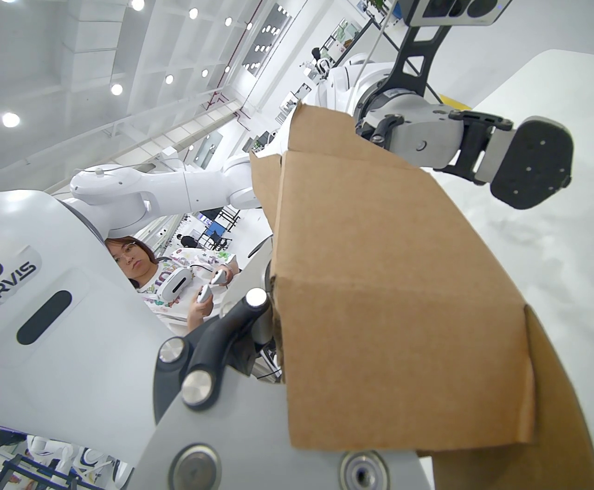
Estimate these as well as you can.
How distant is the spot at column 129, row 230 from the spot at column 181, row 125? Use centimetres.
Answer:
712.9cm.
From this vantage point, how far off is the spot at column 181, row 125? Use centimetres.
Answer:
621.2cm.
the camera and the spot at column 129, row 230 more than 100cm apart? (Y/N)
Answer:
N.
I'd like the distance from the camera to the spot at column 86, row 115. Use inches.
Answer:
159.5in.
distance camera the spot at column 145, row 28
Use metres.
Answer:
3.815m.
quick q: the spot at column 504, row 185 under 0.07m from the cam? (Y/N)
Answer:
N.
